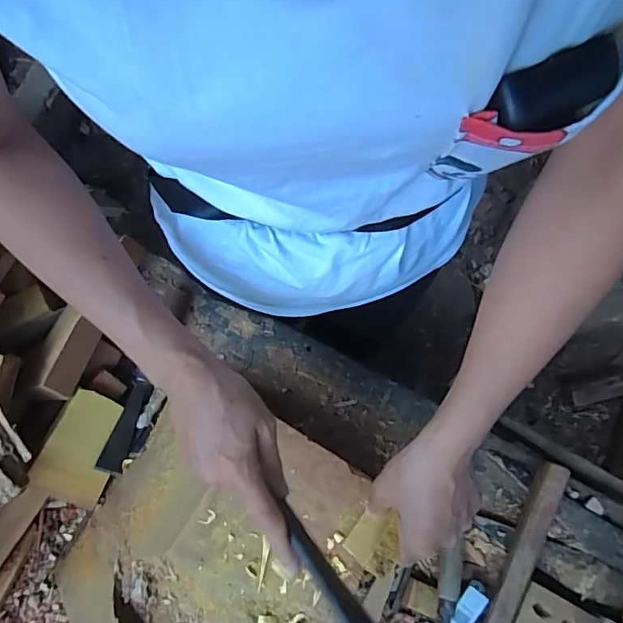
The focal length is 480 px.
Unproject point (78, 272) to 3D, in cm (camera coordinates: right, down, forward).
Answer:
(-17.0, -2.7, 34.2)

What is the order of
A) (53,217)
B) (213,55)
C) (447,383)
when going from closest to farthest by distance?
(213,55) → (53,217) → (447,383)

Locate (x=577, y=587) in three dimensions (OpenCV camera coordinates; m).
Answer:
(0.329, 0.347, 0.591)

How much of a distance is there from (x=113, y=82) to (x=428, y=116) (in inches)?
4.55

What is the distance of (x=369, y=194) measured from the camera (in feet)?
0.915

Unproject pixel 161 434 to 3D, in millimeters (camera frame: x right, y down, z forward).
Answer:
(-197, 161, 596)

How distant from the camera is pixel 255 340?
0.684 metres

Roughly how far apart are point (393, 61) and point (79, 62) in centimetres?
10.9

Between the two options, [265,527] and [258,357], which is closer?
[265,527]

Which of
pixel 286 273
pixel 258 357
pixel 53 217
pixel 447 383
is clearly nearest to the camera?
pixel 53 217

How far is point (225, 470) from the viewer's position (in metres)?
0.337

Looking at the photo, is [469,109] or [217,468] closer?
[469,109]

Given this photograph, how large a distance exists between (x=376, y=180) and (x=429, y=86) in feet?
0.296

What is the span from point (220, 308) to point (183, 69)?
527 mm

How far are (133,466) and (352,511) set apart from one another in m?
0.303

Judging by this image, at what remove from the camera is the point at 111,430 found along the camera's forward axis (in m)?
0.607

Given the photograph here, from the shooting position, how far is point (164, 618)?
458 millimetres

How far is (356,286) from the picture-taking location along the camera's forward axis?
0.416 metres

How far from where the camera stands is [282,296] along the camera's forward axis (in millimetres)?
434

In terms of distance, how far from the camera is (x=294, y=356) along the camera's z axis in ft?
2.225

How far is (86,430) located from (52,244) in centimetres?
33.9

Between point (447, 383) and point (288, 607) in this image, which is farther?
point (447, 383)

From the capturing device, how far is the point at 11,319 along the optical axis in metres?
0.624
